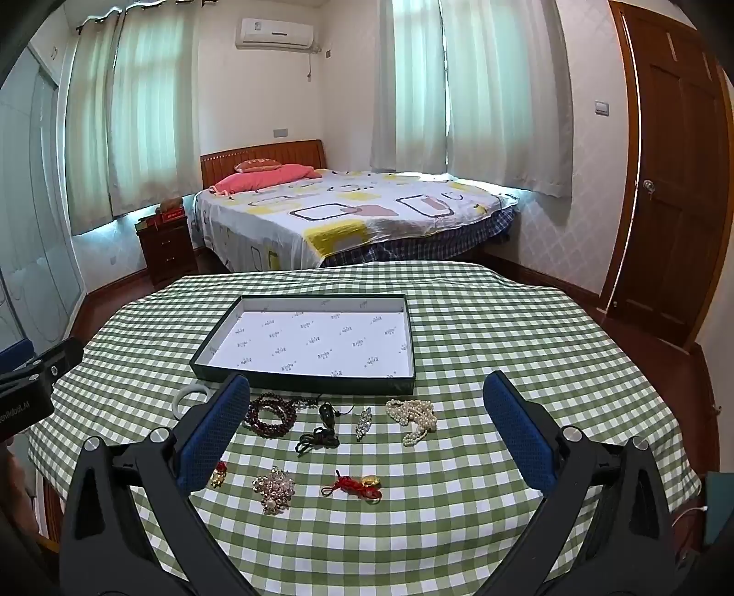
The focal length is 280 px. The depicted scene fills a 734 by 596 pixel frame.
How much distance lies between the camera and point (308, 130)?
268.1cm

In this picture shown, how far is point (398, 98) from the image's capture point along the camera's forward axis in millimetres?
1769

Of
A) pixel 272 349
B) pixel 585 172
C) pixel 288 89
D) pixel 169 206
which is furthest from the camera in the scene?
pixel 288 89

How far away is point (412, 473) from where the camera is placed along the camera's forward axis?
253 mm

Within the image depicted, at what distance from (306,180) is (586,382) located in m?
2.272

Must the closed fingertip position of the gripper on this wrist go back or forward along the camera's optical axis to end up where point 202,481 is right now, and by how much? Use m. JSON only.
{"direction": "back", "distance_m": 0.071}

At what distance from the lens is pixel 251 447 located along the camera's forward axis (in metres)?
0.279

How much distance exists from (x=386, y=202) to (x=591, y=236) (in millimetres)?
1247

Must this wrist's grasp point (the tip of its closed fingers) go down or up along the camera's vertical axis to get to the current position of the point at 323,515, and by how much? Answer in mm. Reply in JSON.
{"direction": "down", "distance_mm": 176}

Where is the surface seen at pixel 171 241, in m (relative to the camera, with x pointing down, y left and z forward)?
(-0.433, 1.572, 1.853)

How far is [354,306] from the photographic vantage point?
20.66 inches

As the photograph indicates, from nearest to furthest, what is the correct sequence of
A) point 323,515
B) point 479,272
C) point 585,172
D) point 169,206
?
point 323,515
point 479,272
point 585,172
point 169,206

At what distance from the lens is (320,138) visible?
2.792 metres

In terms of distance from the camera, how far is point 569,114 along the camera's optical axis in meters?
1.038

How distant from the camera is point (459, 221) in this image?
1.223 meters

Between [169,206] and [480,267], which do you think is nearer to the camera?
[480,267]

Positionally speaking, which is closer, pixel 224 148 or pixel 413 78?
pixel 413 78

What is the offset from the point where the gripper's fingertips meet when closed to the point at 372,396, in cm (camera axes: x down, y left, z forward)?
(9.5, -0.5, 22.4)

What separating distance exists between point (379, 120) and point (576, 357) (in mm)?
2280

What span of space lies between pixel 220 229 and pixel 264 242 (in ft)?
2.277

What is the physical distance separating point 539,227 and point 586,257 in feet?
1.203

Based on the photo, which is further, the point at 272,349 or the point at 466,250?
the point at 466,250

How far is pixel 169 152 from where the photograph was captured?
5.835 ft

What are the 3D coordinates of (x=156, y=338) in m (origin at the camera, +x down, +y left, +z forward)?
(0.088, 0.436, 0.461)

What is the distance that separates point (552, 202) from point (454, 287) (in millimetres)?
1338

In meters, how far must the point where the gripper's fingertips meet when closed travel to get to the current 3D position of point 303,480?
0.208

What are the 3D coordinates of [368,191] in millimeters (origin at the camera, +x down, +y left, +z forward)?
(-556, -5, 1440)
